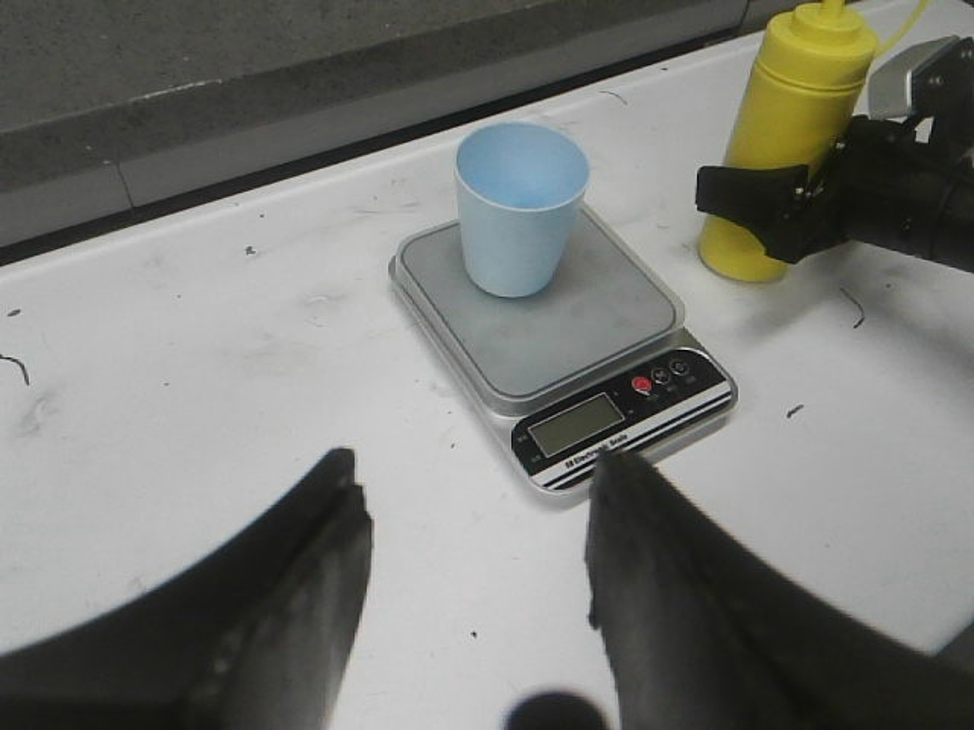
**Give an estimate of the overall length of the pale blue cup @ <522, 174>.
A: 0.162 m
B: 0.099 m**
B: 0.099 m

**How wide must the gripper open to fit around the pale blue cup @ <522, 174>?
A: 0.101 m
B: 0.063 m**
B: 0.063 m

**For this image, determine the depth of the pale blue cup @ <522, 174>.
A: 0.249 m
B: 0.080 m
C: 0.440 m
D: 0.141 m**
C: 0.440 m

